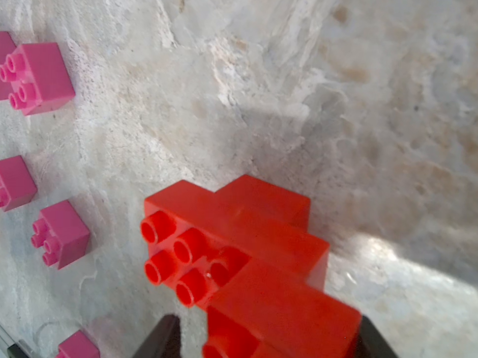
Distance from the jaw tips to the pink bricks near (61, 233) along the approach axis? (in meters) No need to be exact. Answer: 0.11 m forward.
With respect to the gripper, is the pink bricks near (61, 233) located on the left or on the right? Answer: Left for the pink bricks near (61, 233).
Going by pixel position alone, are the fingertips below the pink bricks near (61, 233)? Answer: Yes.
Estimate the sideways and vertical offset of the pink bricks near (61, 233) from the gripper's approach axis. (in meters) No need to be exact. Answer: Move the gripper 0.14 m left and 0.06 m down.
